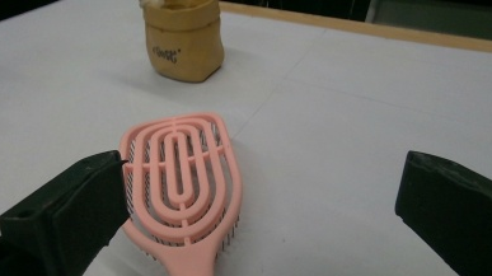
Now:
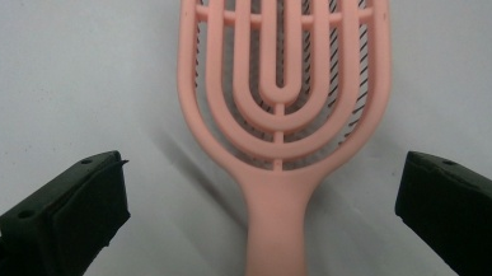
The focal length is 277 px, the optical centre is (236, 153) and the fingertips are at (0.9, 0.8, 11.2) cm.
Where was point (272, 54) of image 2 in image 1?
[173, 180]
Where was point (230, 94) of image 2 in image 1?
[151, 208]
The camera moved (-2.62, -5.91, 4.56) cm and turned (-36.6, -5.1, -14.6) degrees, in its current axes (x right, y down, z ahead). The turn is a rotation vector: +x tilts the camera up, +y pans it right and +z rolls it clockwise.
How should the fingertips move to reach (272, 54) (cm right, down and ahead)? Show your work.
In image 1: (173, 180)
Lens distortion: small
With the camera's turn undone = (173, 180) rotated by (36.6, 5.1, 14.6) degrees = (210, -28)
Disparity in y = -28 − 54 = -82 px
Pixels from centre = -28 − 153 = -181 px
Depth = (focal length × move down − pixels from centre × move ahead) ÷ disparity = (277 × (-5.91) − (-181) × 4.56) ÷ (-82) = (-1637.07 − (-825.36)) ÷ (-82) = -811.71 ÷ (-82) = 9.9 cm
Right of the camera = (x − centre x) × depth ÷ focal length = (272 − 236) × 9.9 ÷ 277 = 1.3 cm
Down from the camera = (y − centre y) × depth ÷ focal length = (54 − 153) × 9.9 ÷ 277 = -3.5 cm
From the fingertips = (right, down, depth) − fingertips = (1.3, -3.5, 9.9) − (0.9, 0.8, 11.2) = (0.4, -4.3, -1.3) cm
Between the fingers? no
